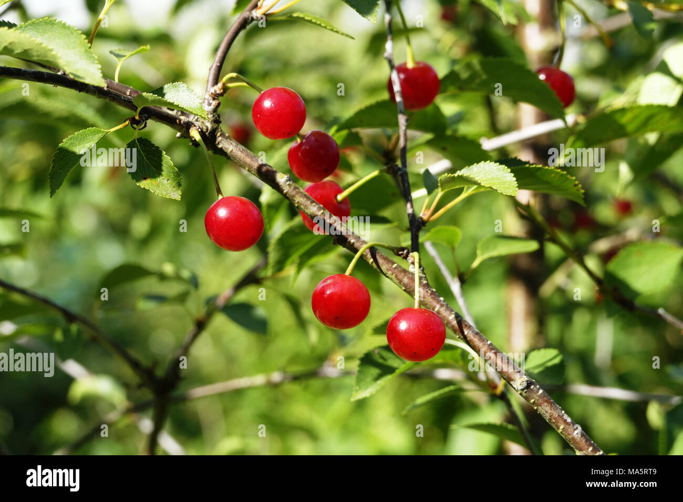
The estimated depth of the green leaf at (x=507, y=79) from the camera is 11.5 in.
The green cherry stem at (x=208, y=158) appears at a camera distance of 8.7 in.
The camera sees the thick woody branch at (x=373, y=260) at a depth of 8.6 in.
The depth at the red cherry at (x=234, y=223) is 9.1 in.
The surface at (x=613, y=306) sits 13.3 in from the camera.
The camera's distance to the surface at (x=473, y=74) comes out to 11.7 in.
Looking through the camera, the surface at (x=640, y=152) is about 13.3 in away.
